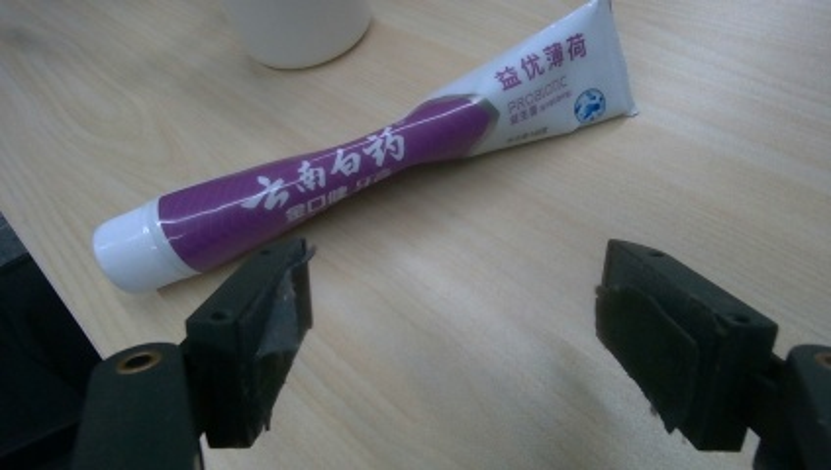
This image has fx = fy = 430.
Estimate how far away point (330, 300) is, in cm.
14.3
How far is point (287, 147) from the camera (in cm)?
18.4
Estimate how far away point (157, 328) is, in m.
0.145
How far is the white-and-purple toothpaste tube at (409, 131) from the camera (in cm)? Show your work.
Actual size ≈ 18.9 cm
Edges: (95, 247), (619, 55)
Size in pixels = √((619 - 95)² + (247 - 55)²) = 558 px
Depth = focal length × actual size / size in pixels = 430 × 18.9 / 558 = 14.6 cm
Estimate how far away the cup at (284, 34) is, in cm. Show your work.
Actual size ≈ 5.8 cm
Edges: (238, 34), (361, 34)
Size in pixels = 361 - 238 = 123 px
Depth = focal length × actual size / size in pixels = 430 × 5.8 / 123 = 20.3 cm
